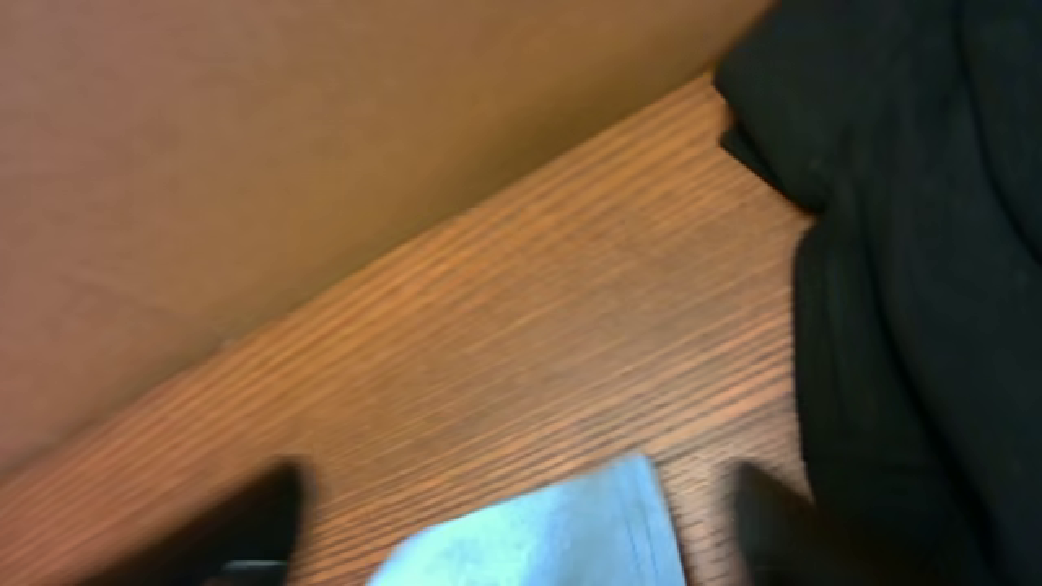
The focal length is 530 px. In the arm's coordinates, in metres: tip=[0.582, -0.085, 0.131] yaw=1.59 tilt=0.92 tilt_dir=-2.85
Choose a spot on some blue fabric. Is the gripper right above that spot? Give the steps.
Blue fabric: at (580, 534)
Spot straight below the gripper: (628, 516)
Offset right in the picture ≈ -0.019 m
Offset up in the picture ≈ -0.006 m
Picture right, in the arm's axes = (cos(yaw), sin(yaw)) = (cos(1.59), sin(1.59)) = (-0.019, 1.000)
Picture up, in the arm's axes = (-sin(yaw), cos(yaw)) = (-1.000, -0.019)
Move = offset right × picture right + offset up × picture up = -0.019 × (-0.019, 1.000) + (-0.006) × (-1.000, -0.019) = (0.006, -0.019) m
Target = tip + move = (0.582, -0.085) + (0.006, -0.019) = (0.588, -0.104) m
Distance to move = √(0.006² + (-0.019)²) = 0.01992 m
Lined up (within 0.02 m)? 0.01992 < 0.02, so yes
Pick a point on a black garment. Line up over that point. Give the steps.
Black garment: at (881, 90)
Spot straight below the gripper: (628, 516)
Offset right in the picture ≈ 0.125 m
Offset up in the picture ≈ 0.167 m
Picture right, in the arm's axes = (cos(yaw), sin(yaw)) = (cos(1.59), sin(1.59)) = (-0.019, 1.000)
Picture up, in the arm's axes = (-sin(yaw), cos(yaw)) = (-1.000, -0.019)
Move = offset right × picture right + offset up × picture up = 0.125 × (-0.019, 1.000) + 0.167 × (-1.000, -0.019) = (-0.169, 0.122) m
Target = tip + move = (0.582, -0.085) + (-0.169, 0.122) = (0.413, 0.037) m
Distance to move = √((-0.169)² + 0.122²) = 0.208 m
Lined up before the move (within 0.02 m)? 0.208 ≥ 0.02, so no
